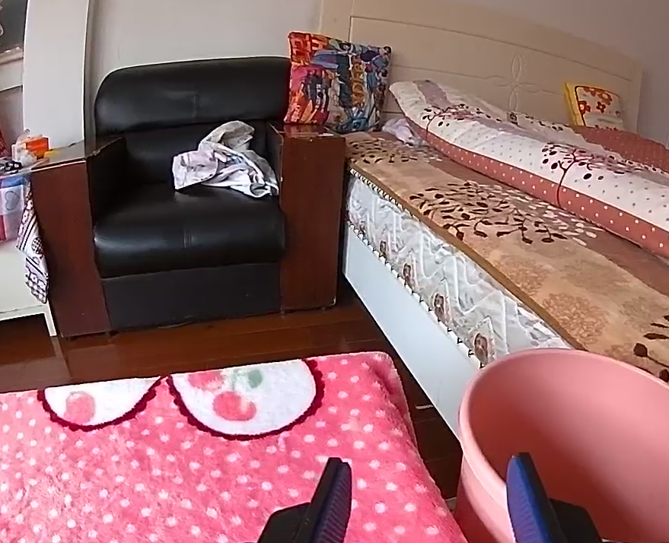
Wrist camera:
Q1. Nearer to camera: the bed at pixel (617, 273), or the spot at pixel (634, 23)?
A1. The bed at pixel (617, 273).

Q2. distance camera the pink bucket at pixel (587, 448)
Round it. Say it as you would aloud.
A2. Thirty-seven centimetres.

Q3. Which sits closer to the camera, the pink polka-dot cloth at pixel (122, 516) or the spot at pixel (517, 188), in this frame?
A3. The pink polka-dot cloth at pixel (122, 516).

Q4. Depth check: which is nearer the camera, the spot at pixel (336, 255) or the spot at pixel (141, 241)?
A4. The spot at pixel (141, 241).

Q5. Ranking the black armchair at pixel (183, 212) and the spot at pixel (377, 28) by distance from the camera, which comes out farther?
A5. The spot at pixel (377, 28).

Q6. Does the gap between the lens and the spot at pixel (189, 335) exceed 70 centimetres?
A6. Yes.

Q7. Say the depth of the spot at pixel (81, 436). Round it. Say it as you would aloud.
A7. Thirty centimetres.

